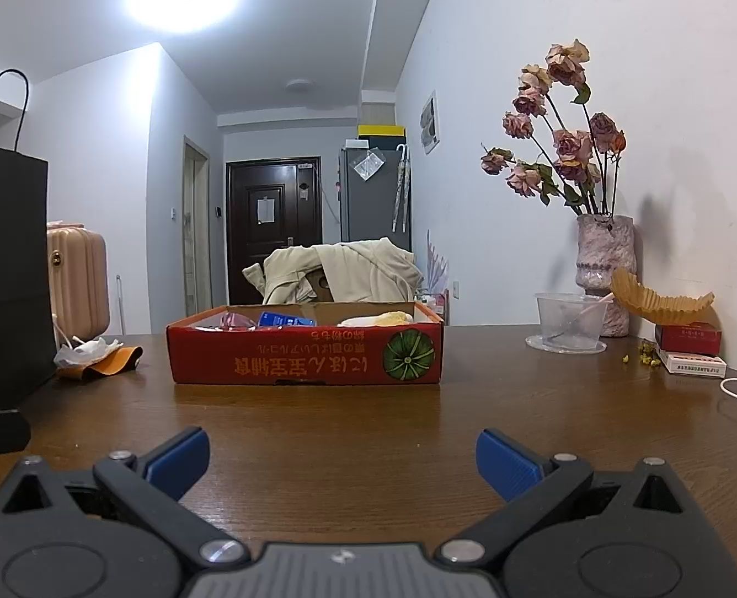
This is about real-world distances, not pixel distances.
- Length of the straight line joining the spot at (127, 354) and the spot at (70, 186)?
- 3.002 metres
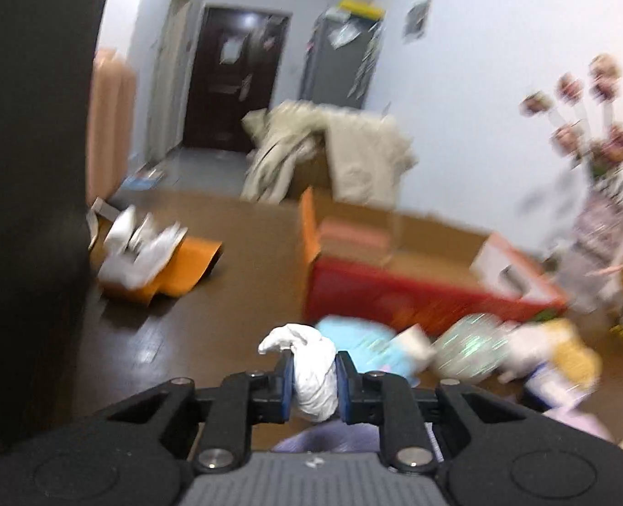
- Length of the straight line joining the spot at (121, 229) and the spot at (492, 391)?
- 0.451 metres
